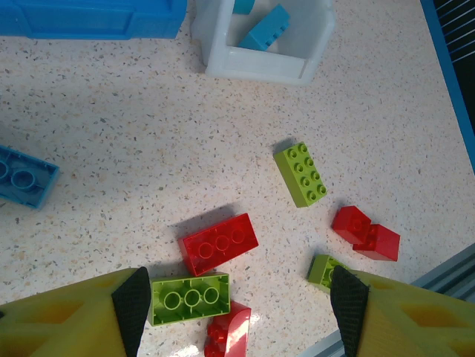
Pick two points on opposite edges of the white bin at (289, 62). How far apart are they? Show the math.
Actual size ≈ 12.6 cm
Edges: (201, 42), (327, 42)
Apparent size = 327 - 201 = 126 px
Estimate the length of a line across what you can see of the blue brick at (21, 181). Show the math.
Actual size ≈ 3.1 cm
Edges: (14, 201), (30, 156)
Apparent size = √((30 - 14)² + (201 - 156)²) = 48 px
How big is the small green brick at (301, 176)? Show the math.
Actual size ≈ 6.1 cm
Edges: (288, 149), (313, 202)
Apparent size = √((313 - 288)² + (202 - 149)²) = 59 px
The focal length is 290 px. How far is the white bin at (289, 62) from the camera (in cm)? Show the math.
Depth = focal length × actual size / apparent size = 290 × 12.6 / 126 = 29.0 cm
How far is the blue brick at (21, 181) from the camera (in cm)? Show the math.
Depth = focal length × actual size / apparent size = 290 × 3.1 / 48 = 18.7 cm
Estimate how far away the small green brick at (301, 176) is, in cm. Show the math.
Depth = focal length × actual size / apparent size = 290 × 6.1 / 59 = 30.0 cm
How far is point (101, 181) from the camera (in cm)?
23.1
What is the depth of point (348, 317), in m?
0.083
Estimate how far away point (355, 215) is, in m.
0.321
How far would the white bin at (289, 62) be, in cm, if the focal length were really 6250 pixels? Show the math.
Depth = focal length × actual size / apparent size = 6250 × 12.6 / 126 = 625.0 cm
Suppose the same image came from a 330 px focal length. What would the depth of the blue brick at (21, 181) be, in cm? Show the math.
Depth = focal length × actual size / apparent size = 330 × 3.1 / 48 = 21.3 cm
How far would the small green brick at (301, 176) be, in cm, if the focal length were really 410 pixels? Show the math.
Depth = focal length × actual size / apparent size = 410 × 6.1 / 59 = 42.4 cm
